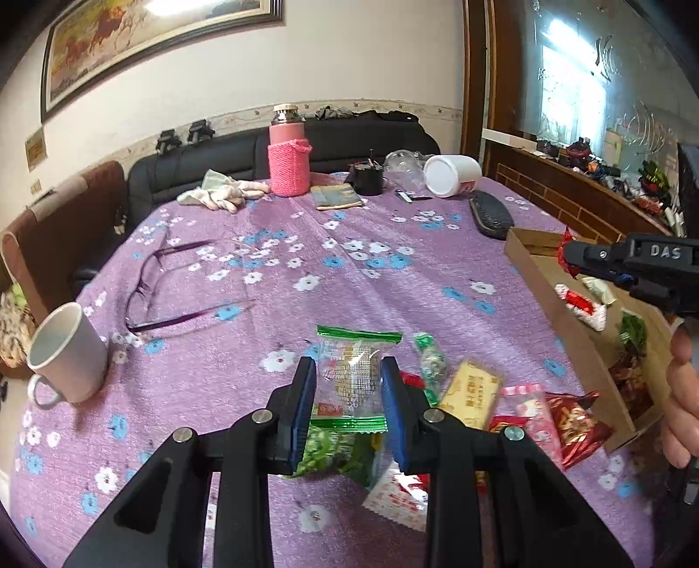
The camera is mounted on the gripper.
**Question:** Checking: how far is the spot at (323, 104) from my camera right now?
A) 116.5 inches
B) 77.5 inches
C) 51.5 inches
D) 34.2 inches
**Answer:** C

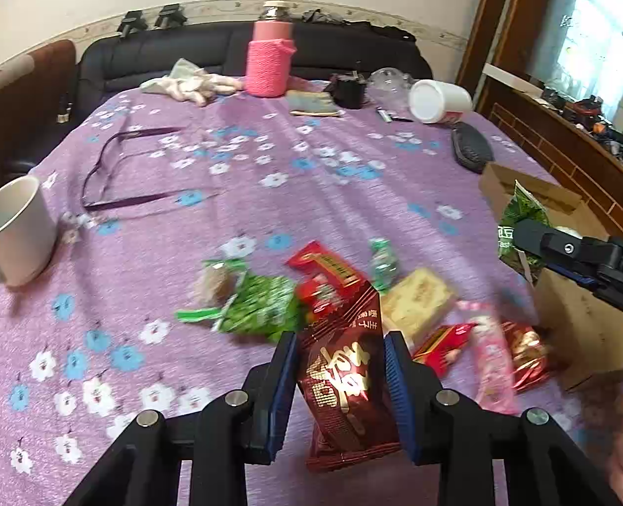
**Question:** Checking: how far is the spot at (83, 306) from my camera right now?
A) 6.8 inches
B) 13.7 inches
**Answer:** A

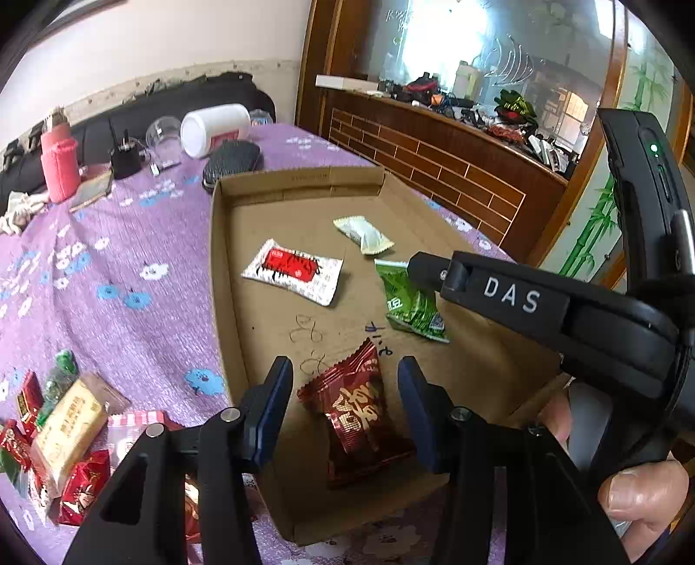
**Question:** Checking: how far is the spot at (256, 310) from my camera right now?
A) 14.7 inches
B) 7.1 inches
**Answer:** B

